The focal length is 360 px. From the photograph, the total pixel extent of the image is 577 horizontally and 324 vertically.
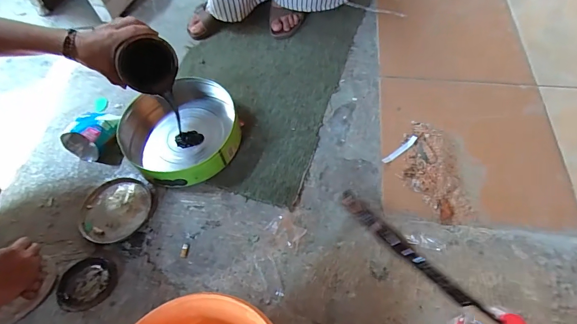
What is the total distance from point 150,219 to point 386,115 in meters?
0.586

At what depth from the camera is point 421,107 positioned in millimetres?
861

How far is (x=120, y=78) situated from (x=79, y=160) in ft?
0.978

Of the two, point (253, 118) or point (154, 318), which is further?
point (253, 118)

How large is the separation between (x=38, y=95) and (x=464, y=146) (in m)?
1.157

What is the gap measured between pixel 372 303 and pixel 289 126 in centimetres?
43.2

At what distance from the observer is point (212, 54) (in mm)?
1000

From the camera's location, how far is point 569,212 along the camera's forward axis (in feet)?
2.281

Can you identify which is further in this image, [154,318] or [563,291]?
[563,291]

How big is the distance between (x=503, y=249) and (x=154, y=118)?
799mm

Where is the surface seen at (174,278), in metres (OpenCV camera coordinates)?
(-0.219, 0.225, 0.696)

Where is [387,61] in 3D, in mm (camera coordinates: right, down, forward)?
(263, -266, 932)

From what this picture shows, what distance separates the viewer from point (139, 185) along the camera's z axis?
32.05 inches

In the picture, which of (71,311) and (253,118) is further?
(253,118)

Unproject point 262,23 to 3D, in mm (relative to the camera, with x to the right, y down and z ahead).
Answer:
(-75, -401, 1028)

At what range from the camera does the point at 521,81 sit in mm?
862

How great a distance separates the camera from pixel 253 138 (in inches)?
33.24

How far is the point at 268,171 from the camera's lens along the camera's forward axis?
79.5 cm

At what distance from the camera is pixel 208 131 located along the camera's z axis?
2.825 feet

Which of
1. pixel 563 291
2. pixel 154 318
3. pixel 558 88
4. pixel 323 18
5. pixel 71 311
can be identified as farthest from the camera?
pixel 323 18

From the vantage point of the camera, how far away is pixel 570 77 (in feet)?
2.843

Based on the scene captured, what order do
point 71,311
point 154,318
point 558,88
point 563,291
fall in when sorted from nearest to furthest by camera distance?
point 154,318 < point 563,291 < point 71,311 < point 558,88

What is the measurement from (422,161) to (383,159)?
0.083m
